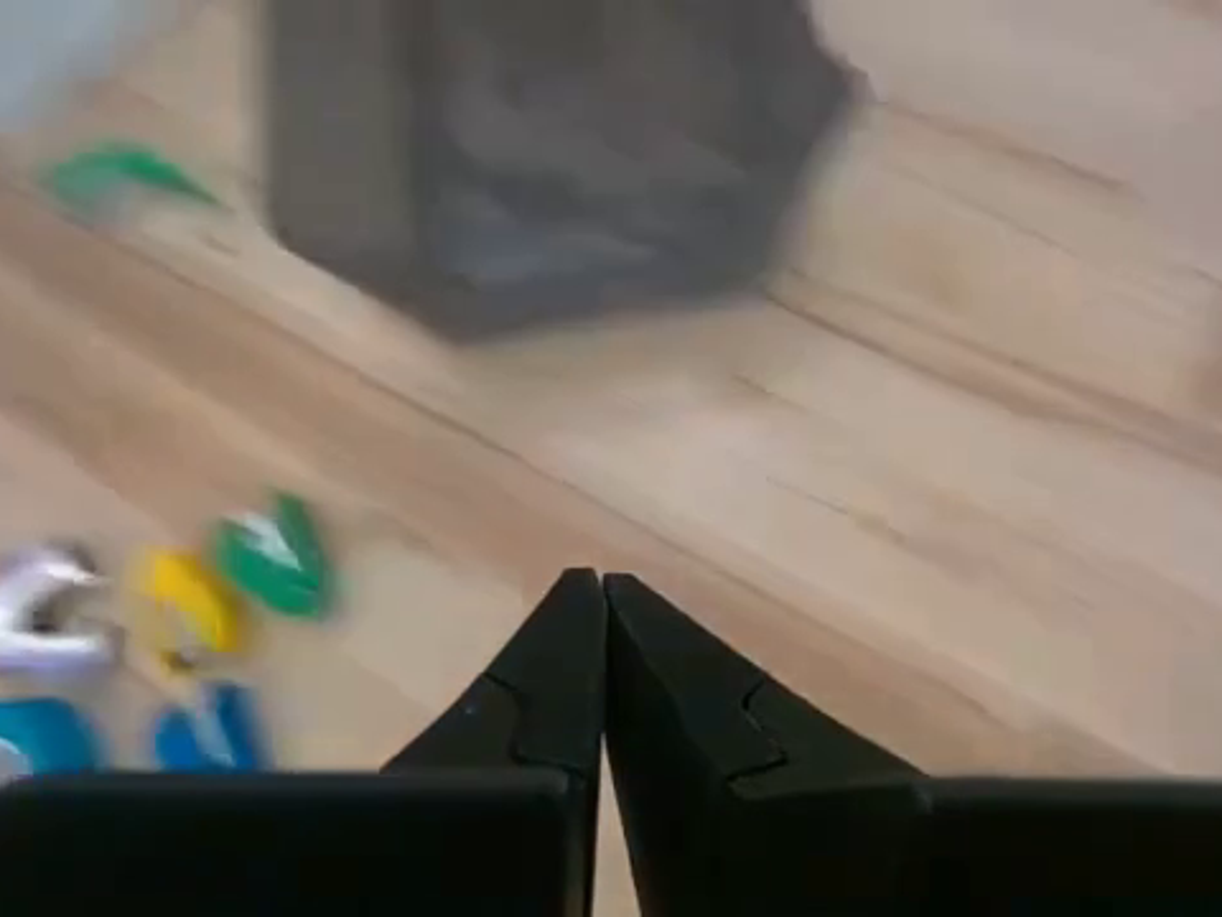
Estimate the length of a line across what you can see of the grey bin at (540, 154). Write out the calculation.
True size ≈ 18.8 cm
Edge pixels: (268, 169), (808, 169)
Size in pixels = 808 - 268 = 540 px
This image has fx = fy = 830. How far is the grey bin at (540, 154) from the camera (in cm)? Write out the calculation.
Distance = focal length × true size / size in pixels = 830 × 18.8 / 540 = 28.9 cm
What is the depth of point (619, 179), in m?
0.27
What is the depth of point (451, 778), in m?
0.04
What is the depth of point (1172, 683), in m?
0.20
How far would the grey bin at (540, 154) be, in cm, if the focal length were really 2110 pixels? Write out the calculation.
Distance = focal length × true size / size in pixels = 2110 × 18.8 / 540 = 73.5 cm
